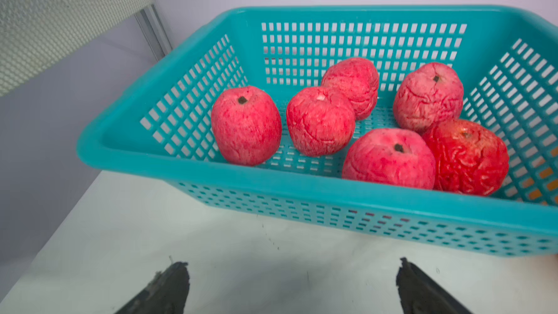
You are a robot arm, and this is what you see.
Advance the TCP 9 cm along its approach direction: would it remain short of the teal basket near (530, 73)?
Yep.

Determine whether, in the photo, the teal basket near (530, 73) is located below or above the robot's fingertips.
Above.

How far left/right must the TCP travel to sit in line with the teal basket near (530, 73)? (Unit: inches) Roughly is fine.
8 in right.

